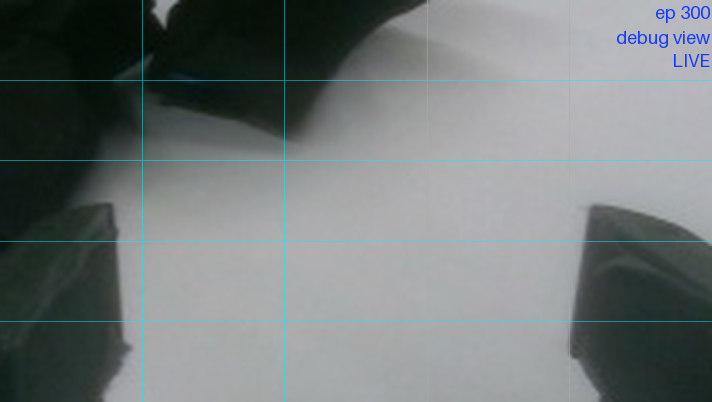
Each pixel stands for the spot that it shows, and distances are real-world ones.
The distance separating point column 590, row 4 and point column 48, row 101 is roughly twenty-five centimetres.
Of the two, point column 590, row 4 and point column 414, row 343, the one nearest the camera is point column 414, row 343.
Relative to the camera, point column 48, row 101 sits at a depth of twenty-one centimetres.
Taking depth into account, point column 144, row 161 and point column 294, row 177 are five centimetres apart.
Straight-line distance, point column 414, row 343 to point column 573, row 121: twelve centimetres.
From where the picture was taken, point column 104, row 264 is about nine centimetres away.
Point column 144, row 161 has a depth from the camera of twenty-five centimetres.
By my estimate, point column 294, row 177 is twenty-four centimetres from the camera.
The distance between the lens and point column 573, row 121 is twenty-seven centimetres.
